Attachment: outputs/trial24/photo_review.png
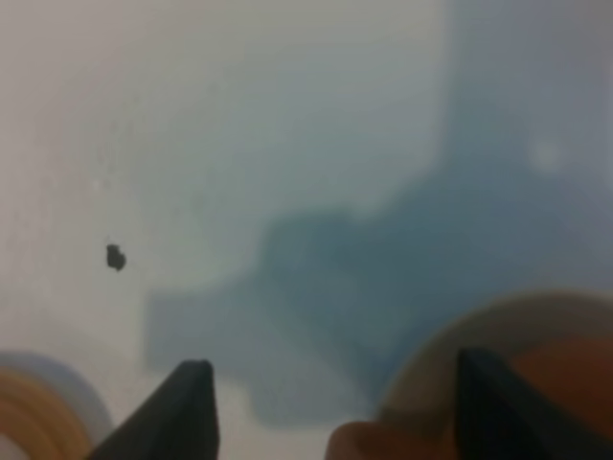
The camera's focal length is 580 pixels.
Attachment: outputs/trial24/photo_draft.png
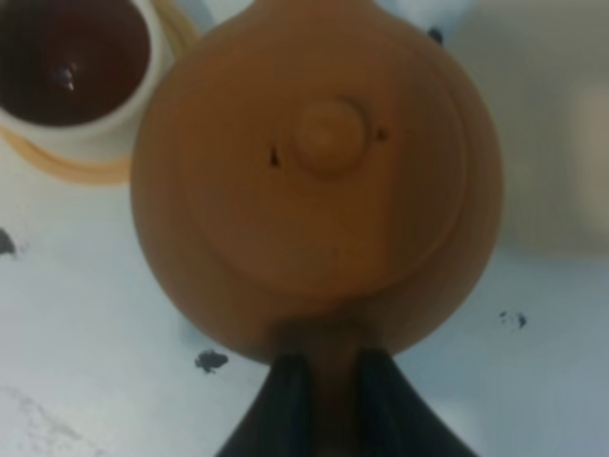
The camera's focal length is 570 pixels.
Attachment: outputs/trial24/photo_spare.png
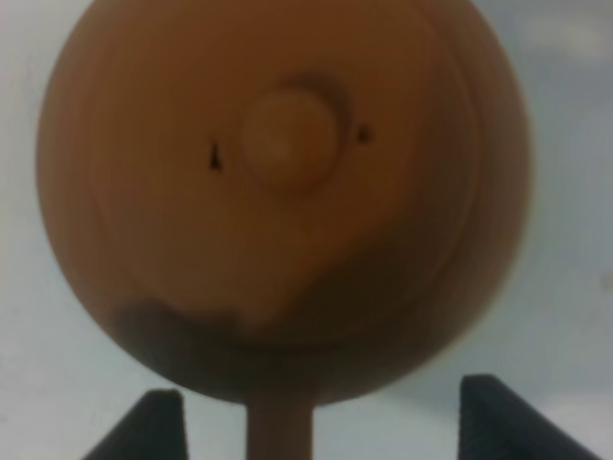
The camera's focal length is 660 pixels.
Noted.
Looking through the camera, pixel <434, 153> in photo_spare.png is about 0.138 metres away.
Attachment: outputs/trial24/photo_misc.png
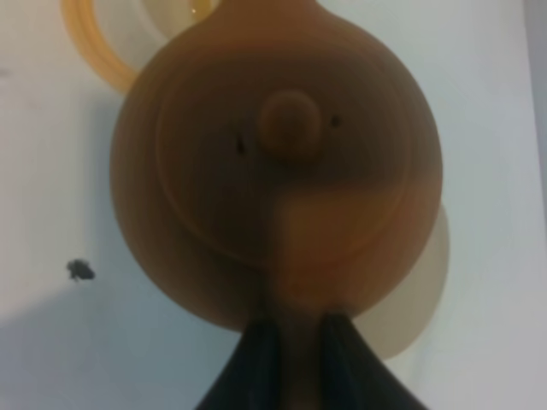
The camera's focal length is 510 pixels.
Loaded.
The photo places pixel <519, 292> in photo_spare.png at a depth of 0.163 metres.
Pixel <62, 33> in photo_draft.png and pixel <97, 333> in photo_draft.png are 0.093 metres apart.
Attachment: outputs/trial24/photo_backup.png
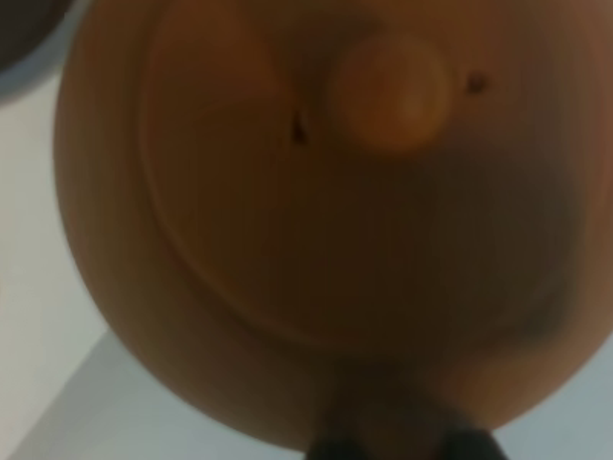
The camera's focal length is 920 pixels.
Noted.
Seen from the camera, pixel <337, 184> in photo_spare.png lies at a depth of 0.133 metres.
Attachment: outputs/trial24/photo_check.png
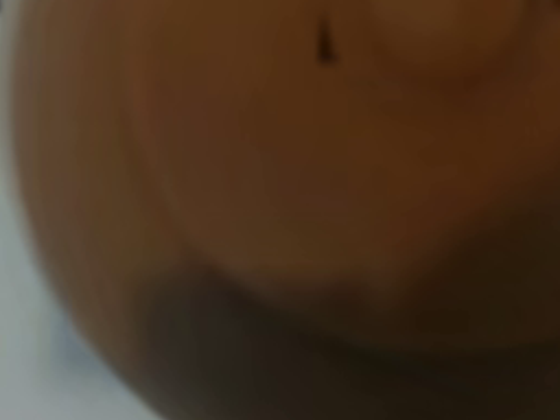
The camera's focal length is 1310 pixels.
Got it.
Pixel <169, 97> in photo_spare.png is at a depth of 0.130 metres.
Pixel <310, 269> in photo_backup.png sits 0.121 metres from the camera.
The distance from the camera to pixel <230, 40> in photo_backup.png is 0.122 metres.
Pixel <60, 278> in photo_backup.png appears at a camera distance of 0.395 metres.
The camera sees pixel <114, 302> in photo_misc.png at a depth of 0.187 metres.
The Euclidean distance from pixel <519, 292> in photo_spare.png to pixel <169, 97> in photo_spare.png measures 0.095 metres.
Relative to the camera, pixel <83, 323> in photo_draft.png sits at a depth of 0.182 metres.
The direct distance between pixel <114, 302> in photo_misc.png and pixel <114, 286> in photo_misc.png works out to 0.006 metres.
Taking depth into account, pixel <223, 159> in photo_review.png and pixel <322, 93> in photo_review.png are 0.035 metres apart.
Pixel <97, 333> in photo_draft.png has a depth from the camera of 0.182 metres.
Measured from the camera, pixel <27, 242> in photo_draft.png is 0.182 metres away.
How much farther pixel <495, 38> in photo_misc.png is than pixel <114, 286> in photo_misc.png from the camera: 0.147 metres.
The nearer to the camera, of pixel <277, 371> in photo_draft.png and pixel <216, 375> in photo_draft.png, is pixel <277, 371> in photo_draft.png.
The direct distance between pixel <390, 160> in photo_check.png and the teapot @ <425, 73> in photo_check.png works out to 0.012 metres.
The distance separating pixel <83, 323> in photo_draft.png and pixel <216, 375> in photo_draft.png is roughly 0.045 metres.
